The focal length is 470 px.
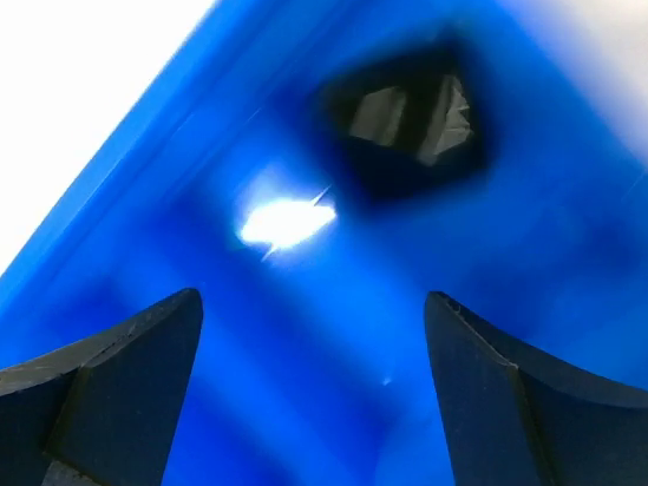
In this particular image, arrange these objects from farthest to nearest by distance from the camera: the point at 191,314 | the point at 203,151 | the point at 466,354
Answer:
1. the point at 203,151
2. the point at 191,314
3. the point at 466,354

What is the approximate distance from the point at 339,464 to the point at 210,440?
0.08m

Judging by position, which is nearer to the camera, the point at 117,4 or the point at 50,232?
the point at 50,232

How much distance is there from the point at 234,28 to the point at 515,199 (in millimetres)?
147

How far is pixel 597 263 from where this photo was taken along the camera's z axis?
213 millimetres

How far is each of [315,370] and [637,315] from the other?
0.532 ft

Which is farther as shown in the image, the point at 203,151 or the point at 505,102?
the point at 203,151

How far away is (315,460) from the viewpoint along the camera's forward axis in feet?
0.93

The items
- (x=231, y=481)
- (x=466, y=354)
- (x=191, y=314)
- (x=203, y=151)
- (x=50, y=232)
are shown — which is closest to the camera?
(x=466, y=354)

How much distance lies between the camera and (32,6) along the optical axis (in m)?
0.26

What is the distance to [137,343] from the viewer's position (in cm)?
10.1

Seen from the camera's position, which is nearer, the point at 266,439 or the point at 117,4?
the point at 117,4

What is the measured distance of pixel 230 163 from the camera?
0.25 metres

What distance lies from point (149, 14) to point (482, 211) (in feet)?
0.66

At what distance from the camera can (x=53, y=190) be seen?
28.7cm

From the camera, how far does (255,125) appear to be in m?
0.24

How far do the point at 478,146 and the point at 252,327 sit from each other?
0.16 metres

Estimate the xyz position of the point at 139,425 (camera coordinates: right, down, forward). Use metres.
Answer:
(-0.041, 0.040, 0.103)

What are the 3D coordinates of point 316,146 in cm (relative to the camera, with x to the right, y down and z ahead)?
(-0.4, -4.9, 23.7)

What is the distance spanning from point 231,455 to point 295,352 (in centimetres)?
8.2

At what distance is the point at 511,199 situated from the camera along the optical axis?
0.22 m

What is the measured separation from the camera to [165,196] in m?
0.25

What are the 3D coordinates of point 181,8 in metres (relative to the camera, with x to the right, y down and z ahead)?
(-0.074, -0.122, 0.240)
